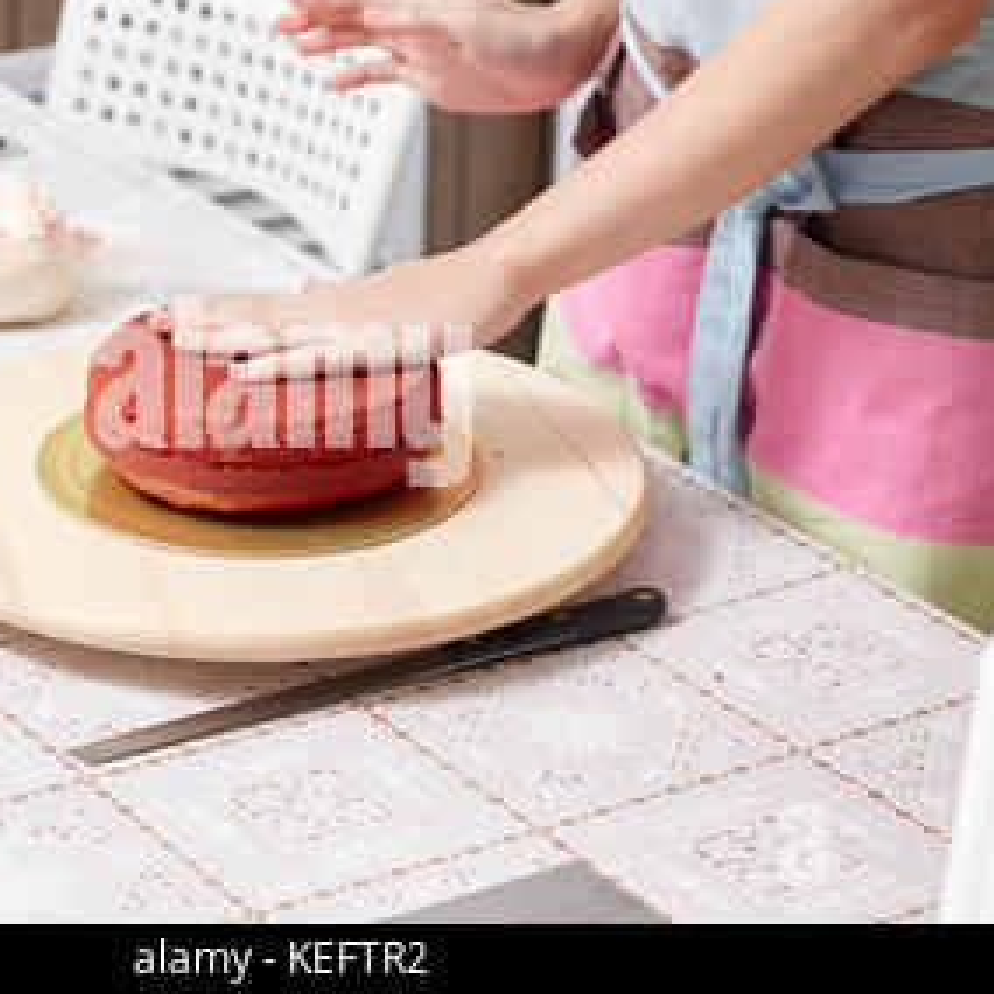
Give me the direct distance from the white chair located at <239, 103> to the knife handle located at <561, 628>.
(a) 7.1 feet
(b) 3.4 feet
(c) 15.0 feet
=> b
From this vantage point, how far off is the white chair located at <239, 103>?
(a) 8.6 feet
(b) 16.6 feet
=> a
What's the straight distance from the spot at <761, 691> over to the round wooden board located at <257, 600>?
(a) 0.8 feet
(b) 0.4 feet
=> a
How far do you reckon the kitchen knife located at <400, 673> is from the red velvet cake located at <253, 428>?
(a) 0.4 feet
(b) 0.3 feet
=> a
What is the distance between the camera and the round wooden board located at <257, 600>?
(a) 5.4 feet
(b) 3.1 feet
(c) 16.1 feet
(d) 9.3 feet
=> a
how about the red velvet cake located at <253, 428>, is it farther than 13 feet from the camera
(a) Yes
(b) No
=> b
